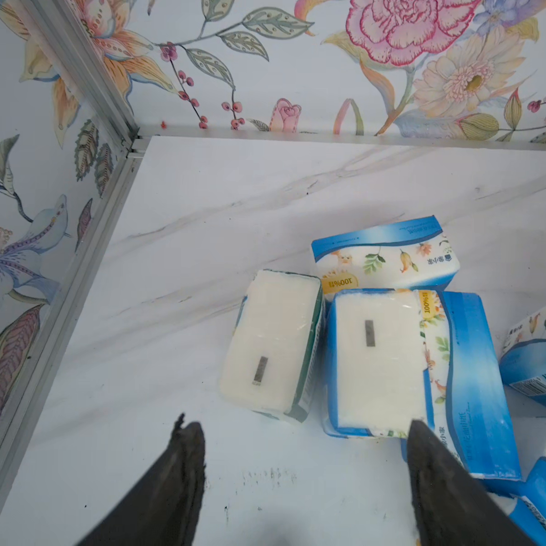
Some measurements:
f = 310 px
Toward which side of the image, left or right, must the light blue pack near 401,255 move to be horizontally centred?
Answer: left
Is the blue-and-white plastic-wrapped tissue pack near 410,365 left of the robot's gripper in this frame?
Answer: nope
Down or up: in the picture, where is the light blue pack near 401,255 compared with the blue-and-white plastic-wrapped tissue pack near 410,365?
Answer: up
